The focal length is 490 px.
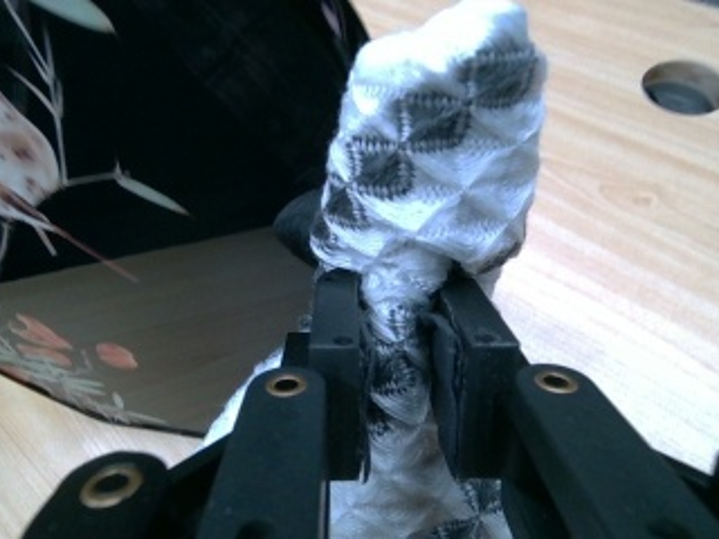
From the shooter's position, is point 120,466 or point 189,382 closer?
point 120,466

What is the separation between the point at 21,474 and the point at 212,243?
0.20 metres

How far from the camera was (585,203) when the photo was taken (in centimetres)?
27.9

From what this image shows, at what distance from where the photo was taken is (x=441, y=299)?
88 millimetres

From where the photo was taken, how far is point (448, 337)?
81mm

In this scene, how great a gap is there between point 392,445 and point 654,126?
299mm

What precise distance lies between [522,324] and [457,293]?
0.17 meters

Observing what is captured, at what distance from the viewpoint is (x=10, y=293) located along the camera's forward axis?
6.08 inches

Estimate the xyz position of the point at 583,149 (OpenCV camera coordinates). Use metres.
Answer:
(0.135, -0.073, 0.298)

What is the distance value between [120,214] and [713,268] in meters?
0.28

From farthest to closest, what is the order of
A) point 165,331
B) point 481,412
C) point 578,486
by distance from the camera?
point 165,331, point 481,412, point 578,486

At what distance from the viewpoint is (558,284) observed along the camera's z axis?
257 mm

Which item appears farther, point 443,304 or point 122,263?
point 122,263

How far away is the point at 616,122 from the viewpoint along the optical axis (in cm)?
30.5

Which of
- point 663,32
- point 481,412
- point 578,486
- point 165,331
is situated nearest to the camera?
point 578,486

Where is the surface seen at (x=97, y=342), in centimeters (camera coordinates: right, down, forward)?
(-9.7, 2.7, 17.8)

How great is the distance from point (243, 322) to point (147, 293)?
0.107ft

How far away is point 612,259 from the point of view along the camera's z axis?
261 mm

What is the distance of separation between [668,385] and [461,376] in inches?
7.91

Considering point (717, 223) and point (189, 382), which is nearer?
point (189, 382)

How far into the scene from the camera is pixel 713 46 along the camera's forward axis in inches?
12.90

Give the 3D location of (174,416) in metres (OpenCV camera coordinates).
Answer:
(-0.085, 0.068, 0.222)

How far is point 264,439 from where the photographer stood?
5.8 centimetres
